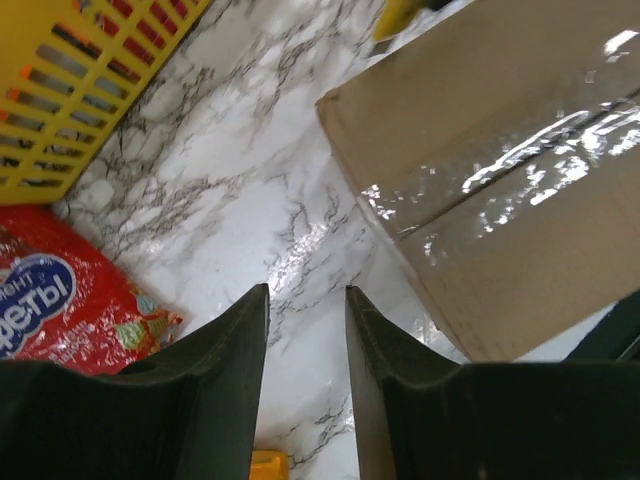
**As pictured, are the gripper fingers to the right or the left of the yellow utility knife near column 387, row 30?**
left

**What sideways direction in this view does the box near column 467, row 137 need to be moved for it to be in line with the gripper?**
left

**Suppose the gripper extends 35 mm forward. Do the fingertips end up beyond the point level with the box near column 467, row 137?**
nope

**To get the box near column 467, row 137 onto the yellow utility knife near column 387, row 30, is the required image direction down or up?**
up

